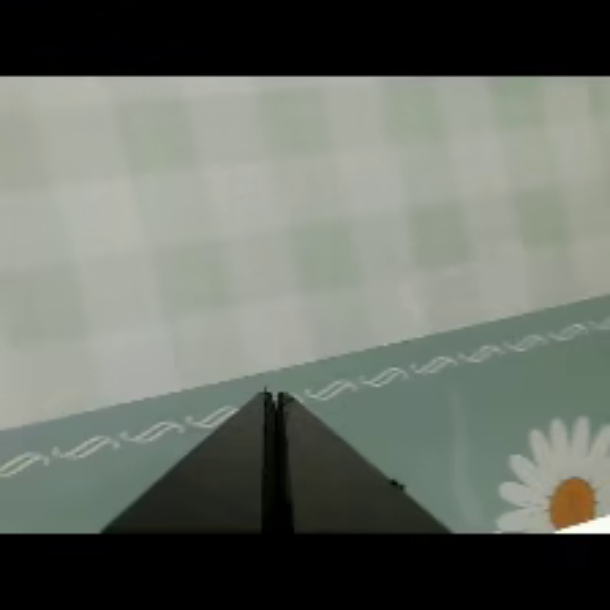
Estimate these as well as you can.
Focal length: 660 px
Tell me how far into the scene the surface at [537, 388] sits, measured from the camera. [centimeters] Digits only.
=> 42.7
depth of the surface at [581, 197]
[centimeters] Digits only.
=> 43.9
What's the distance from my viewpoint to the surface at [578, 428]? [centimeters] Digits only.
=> 43.8
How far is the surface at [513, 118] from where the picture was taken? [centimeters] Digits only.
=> 42.2
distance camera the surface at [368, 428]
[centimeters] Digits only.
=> 38.7
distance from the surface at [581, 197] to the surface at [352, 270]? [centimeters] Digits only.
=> 17.7
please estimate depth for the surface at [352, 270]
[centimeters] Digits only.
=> 38.5
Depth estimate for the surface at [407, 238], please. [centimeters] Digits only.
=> 39.7
